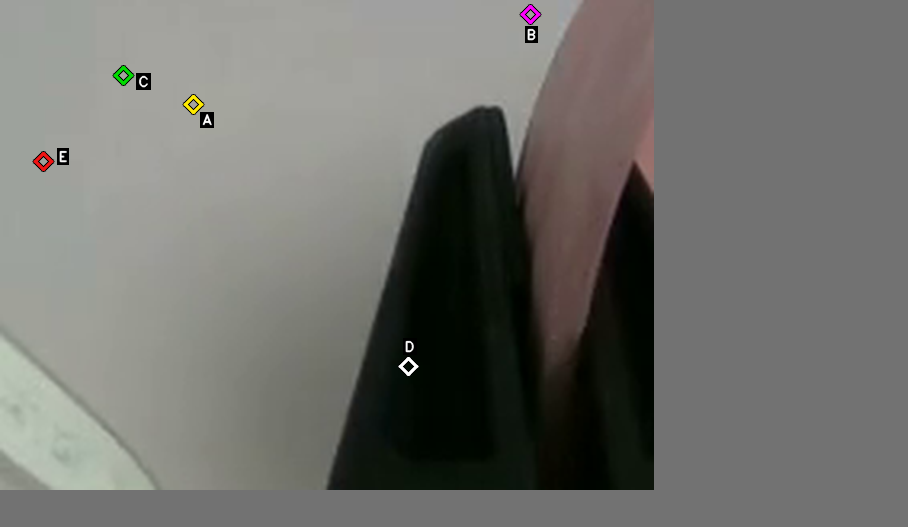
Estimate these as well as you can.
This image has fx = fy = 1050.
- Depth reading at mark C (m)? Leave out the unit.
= 0.419
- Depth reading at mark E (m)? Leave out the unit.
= 0.398
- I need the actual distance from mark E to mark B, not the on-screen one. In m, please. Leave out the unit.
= 0.210
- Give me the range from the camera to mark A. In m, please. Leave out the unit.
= 0.415
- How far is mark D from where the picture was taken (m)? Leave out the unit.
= 0.088
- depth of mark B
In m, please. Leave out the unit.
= 0.448
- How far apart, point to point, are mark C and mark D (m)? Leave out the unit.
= 0.350
